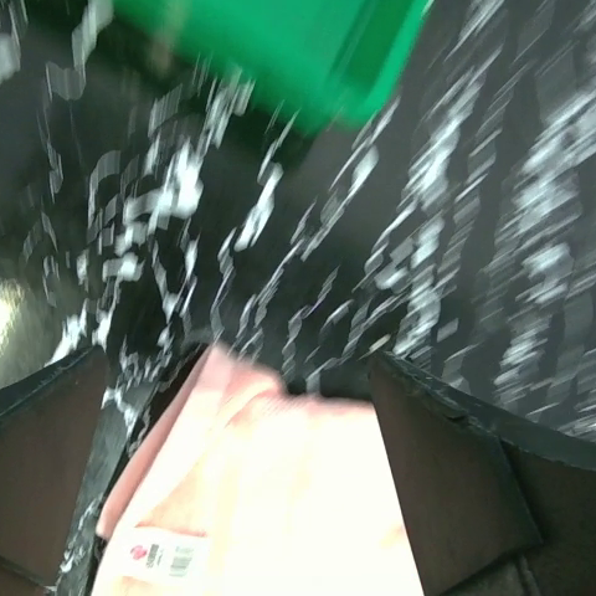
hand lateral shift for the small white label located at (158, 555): 2.0 inches to the left.
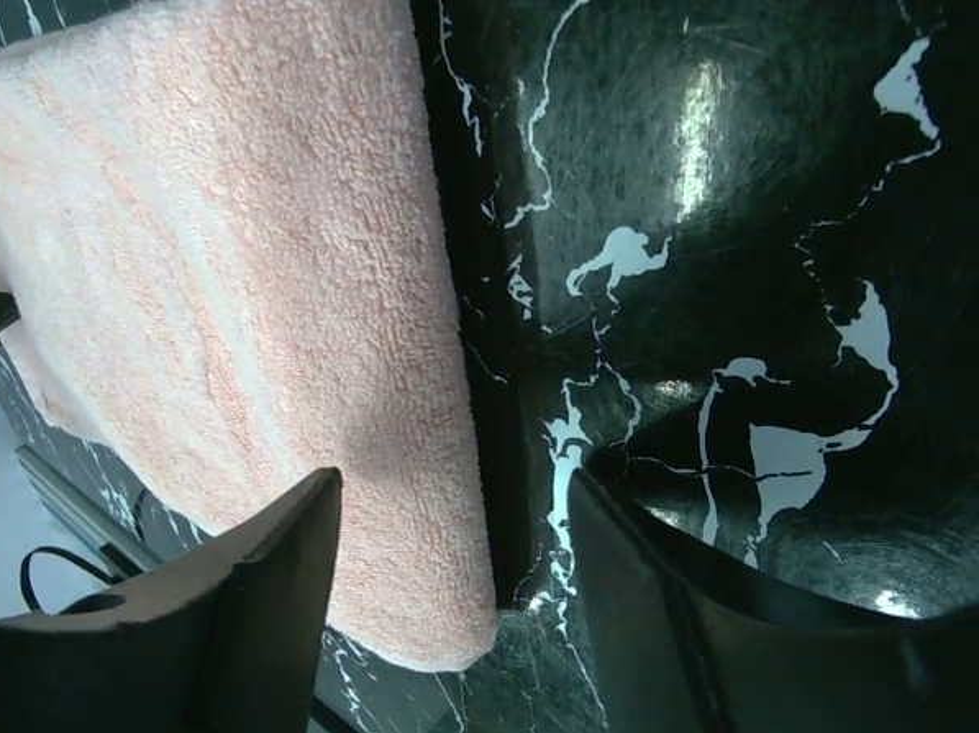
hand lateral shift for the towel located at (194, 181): 2.2 inches to the left.
